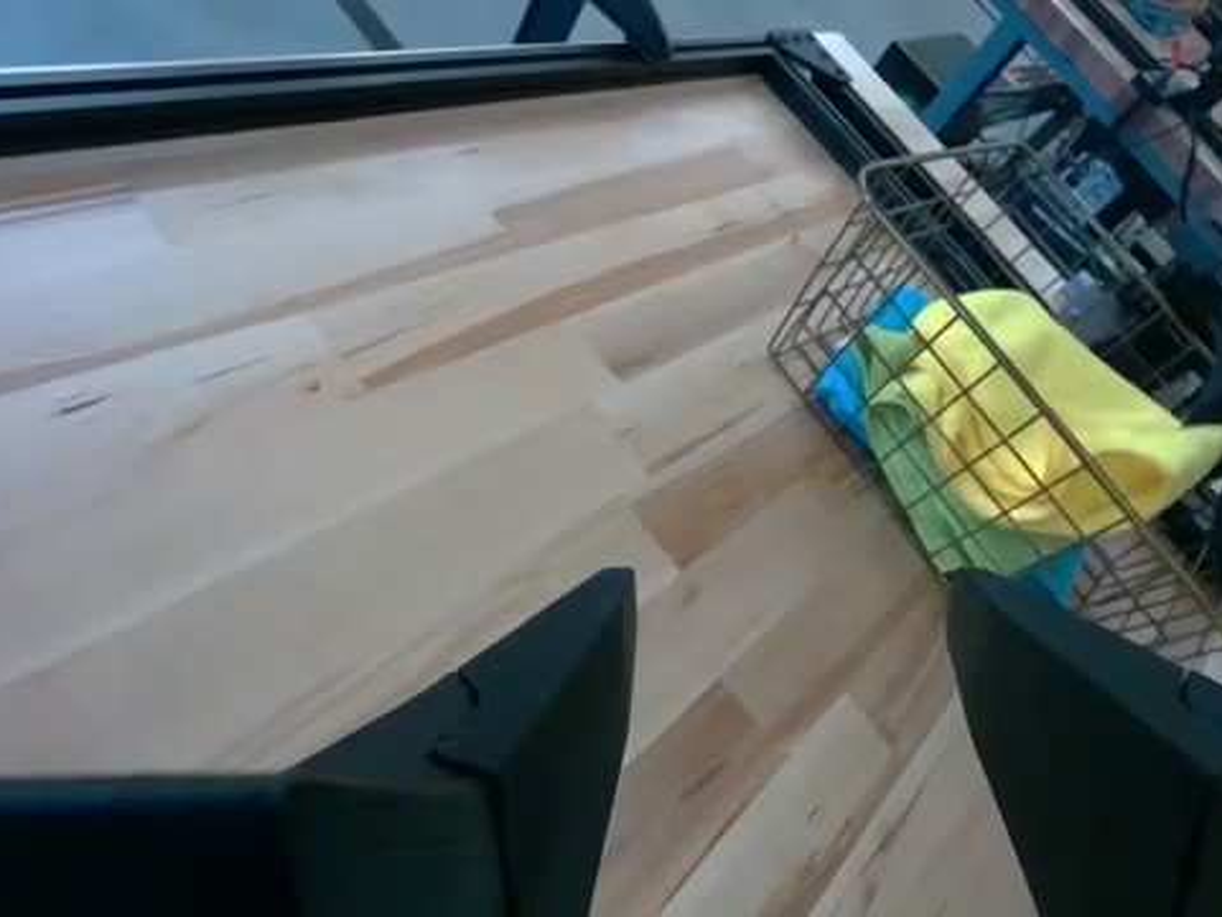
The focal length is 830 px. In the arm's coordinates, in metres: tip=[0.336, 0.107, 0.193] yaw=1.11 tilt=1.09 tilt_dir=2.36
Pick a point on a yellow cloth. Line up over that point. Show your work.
Yellow cloth: at (1157, 454)
Going straight down, the gripper lands at: (420, 881)
Offset right in the image ≈ 0.270 m
Offset up in the image ≈ 0.188 m
Image right, in the arm's axes = (cos(yaw), sin(yaw)) = (cos(1.11), sin(1.11)) = (0.445, 0.896)
Image up, in the arm's axes = (-sin(yaw), cos(yaw)) = (-0.896, 0.445)
Move = offset right · image right + offset up · image up = 0.270 · (0.445, 0.896) + 0.188 · (-0.896, 0.445) = (-0.048, 0.326) m
Goal = tip + move = (0.336, 0.107) + (-0.048, 0.326) = (0.288, 0.433) m
Distance to move = √((-0.048)² + 0.326²) = 0.330 m
Lined up to begin with (within 0.02 m)? 0.330 ≥ 0.02, so no
